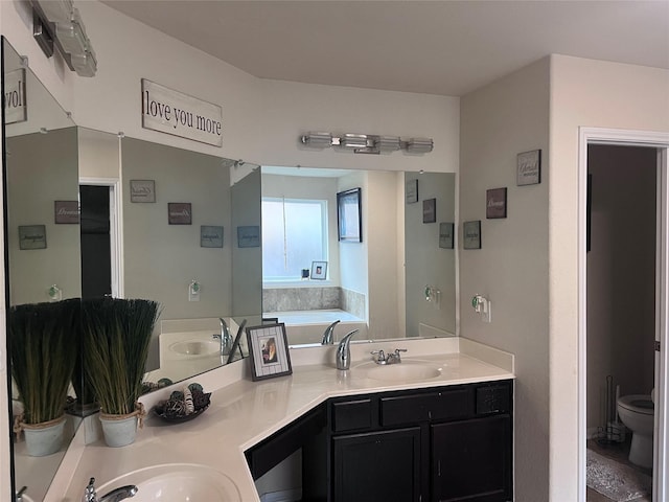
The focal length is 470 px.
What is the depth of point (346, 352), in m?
2.67
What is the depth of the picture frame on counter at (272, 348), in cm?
251.8
